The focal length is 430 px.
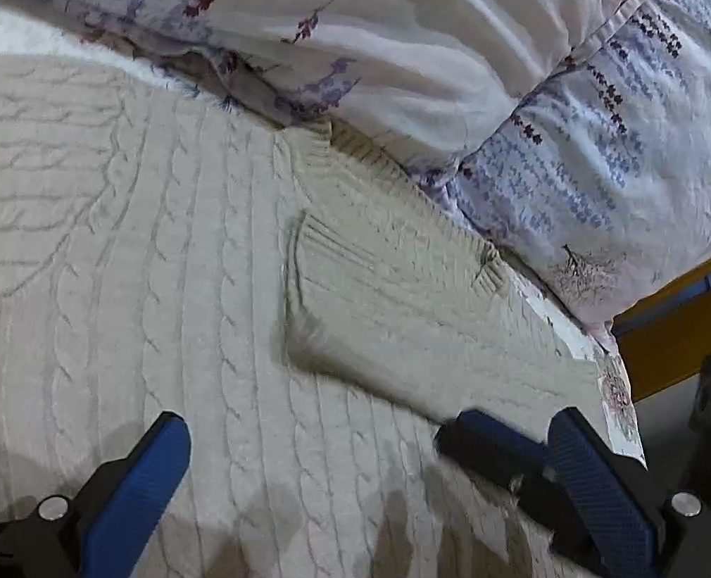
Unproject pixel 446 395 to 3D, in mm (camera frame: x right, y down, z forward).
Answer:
(50, 59, 230)

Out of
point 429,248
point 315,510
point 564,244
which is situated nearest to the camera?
point 315,510

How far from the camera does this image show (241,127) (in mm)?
209

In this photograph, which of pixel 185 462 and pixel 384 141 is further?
pixel 384 141

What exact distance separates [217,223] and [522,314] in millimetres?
296

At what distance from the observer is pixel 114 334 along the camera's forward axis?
0.390 feet

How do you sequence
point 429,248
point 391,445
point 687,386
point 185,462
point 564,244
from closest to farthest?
point 185,462 < point 391,445 < point 429,248 < point 564,244 < point 687,386

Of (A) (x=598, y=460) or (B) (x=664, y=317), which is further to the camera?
(B) (x=664, y=317)

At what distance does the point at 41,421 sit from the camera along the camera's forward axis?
0.291 ft

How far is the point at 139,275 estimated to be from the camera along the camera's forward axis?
0.135 meters

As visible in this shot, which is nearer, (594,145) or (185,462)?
(185,462)

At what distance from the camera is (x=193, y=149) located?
17.8 centimetres

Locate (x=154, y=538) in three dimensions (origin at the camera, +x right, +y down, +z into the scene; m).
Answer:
(-0.057, 0.069, 0.097)

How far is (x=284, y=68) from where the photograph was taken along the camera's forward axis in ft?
0.709

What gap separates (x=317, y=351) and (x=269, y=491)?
0.064 m

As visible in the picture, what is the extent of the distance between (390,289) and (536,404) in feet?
0.545

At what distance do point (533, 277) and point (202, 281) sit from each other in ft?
1.386

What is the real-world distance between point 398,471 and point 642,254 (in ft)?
1.368

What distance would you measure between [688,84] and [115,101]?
45.5 centimetres

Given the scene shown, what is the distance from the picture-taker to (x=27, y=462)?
0.081 m

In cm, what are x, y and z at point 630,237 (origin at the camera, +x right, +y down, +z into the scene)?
(29.8, -5.7, 39.9)

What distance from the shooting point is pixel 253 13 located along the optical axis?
17.7cm

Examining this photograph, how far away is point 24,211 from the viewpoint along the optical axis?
0.109 metres
